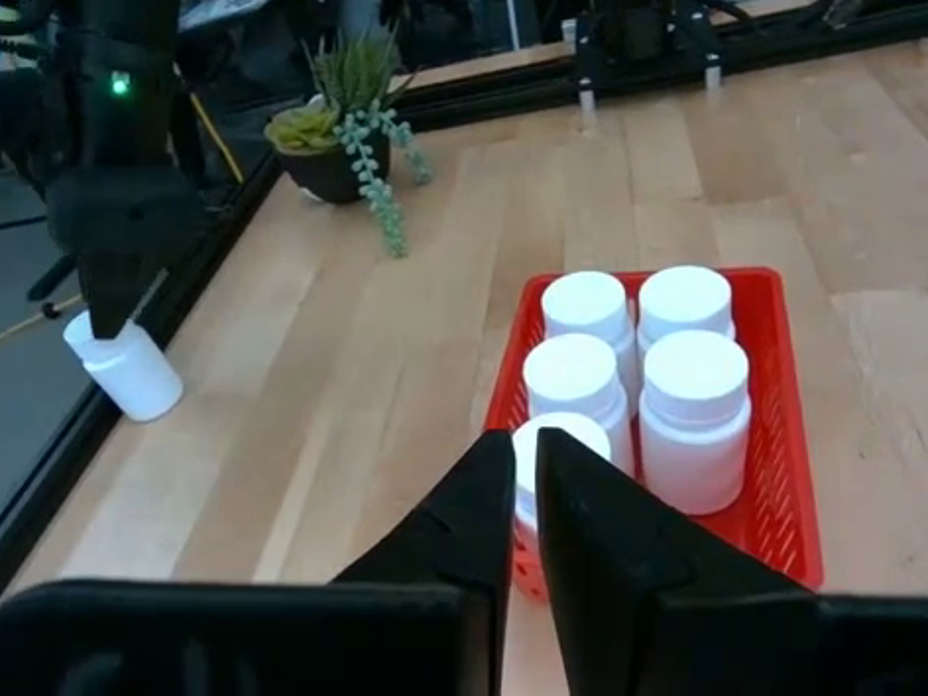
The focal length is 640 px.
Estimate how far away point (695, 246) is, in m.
0.394
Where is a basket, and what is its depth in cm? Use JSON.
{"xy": [765, 522], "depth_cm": 23.9}
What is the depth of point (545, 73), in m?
0.615
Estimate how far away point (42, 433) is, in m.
1.829
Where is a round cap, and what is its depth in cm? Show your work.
Position in the image: (696, 370)
Edge pixels: (643, 374), (745, 380)
Apparent size = √((745 - 643)² + (380 - 374)²) = 102 px
Physical size ≈ 3.4 cm
Distance = focal length · physical size / apparent size = 640 · 3.4 / 102 = 21.3 cm
